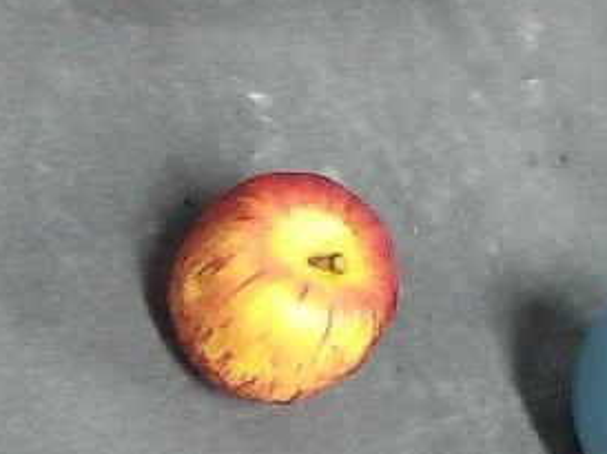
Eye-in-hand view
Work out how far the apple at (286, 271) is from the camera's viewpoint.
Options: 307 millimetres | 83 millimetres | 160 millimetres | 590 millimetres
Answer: 307 millimetres
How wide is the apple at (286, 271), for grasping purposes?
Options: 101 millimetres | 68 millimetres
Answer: 68 millimetres
